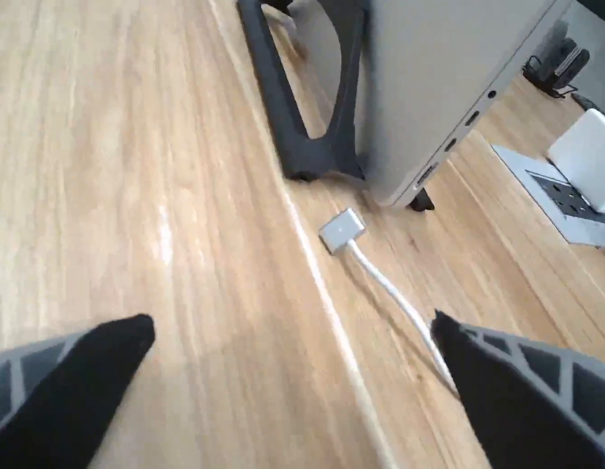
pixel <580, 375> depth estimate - 8 cm
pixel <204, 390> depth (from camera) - 13 cm
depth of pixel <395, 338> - 18 cm
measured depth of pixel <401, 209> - 25 cm
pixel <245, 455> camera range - 12 cm
